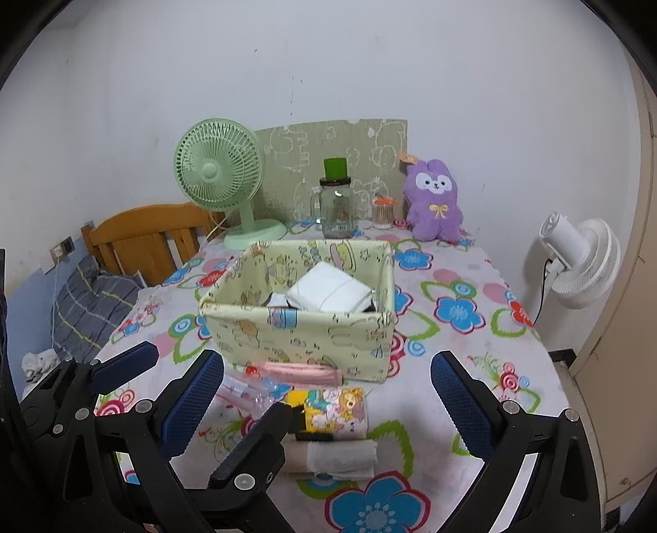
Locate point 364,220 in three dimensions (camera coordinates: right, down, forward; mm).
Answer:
(104, -168, 686)

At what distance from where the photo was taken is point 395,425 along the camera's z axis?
0.210 metres

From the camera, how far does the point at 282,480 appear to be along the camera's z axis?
17.0 centimetres

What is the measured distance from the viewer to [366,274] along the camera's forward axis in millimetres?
346

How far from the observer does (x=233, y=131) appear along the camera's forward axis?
41.5 centimetres

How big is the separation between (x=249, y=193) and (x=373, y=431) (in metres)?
0.499

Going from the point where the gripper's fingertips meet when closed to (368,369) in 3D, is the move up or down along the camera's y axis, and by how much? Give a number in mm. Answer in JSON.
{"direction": "down", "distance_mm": 52}

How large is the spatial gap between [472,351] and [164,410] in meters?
0.317

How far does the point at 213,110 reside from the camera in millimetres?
567

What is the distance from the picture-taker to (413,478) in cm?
16.0

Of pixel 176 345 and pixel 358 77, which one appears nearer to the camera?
pixel 176 345

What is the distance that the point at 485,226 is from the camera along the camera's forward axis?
2.091 ft

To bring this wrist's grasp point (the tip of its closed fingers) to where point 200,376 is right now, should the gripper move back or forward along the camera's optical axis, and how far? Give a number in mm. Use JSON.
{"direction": "back", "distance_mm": 43}

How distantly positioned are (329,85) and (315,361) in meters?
0.641

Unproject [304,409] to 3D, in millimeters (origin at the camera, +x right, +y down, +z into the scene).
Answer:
(-20, 119, 212)

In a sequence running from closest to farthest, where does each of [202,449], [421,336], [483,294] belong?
[202,449] → [421,336] → [483,294]

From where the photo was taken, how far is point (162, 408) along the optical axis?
0.064 metres

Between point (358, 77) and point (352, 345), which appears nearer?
point (352, 345)

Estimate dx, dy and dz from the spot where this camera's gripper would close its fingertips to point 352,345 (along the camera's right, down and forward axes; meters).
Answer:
(0.023, 0.023, 0.098)

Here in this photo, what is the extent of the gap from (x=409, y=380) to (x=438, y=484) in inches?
4.86

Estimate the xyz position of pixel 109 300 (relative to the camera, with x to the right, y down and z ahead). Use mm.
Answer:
(-855, 75, 718)

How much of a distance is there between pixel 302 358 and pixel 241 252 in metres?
0.402

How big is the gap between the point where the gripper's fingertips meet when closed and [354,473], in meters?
0.134

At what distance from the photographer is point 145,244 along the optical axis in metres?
0.833

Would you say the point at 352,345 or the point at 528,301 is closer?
the point at 352,345

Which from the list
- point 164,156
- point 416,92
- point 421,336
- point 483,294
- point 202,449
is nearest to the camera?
point 202,449
